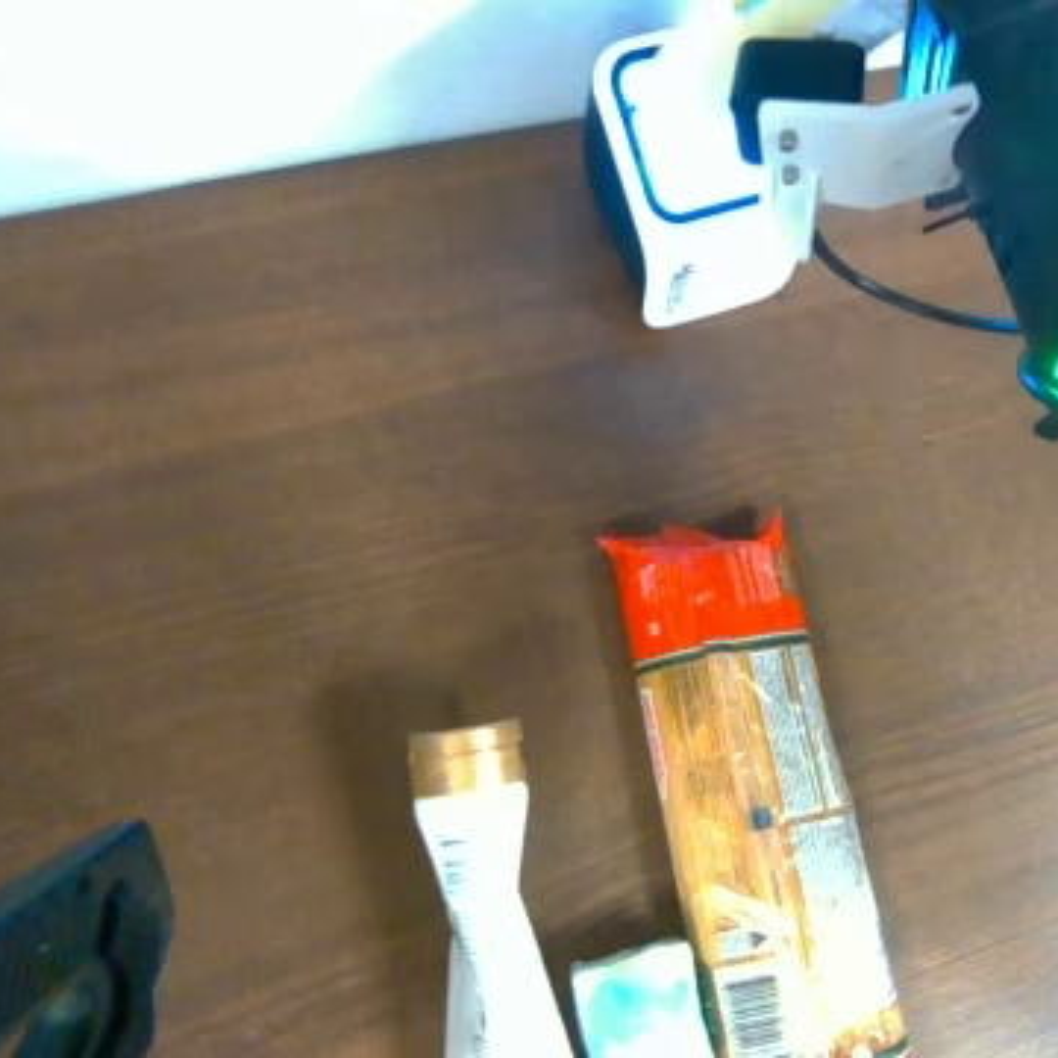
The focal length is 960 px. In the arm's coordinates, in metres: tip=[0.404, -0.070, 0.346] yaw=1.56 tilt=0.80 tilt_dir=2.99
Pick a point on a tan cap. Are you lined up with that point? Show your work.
Tan cap: at (468, 759)
Where the gripper would land if lowered straight down: (529, 859)
Error right in the image ~ -0.027 m
Error up in the image ~ 0.039 m
Image right, in the arm's axes = (cos(yaw), sin(yaw)) = (cos(1.56), sin(1.56)) = (0.011, 1.000)
Image up, in the arm's axes = (-sin(yaw), cos(yaw)) = (-1.000, 0.011)
Move = error right * image right + error up * image up = -0.027 * (0.011, 1.000) + 0.039 * (-1.000, 0.011) = (-0.039, -0.027) m
New position = tip + move = (0.404, -0.070) + (-0.039, -0.027) = (0.365, -0.097) m
Distance to move = sqrt((-0.039)**2 + (-0.027)**2) = 0.047 m
Lined up (within 0.02 m)? 0.047 >= 0.02, so no
